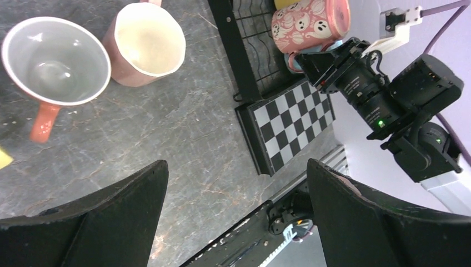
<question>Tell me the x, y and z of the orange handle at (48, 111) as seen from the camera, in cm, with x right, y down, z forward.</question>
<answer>(-18.6, -2.2, 23.1)</answer>
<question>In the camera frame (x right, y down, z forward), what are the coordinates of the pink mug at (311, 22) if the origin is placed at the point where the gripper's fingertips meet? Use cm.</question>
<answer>(12.5, -20.9, 25.9)</answer>
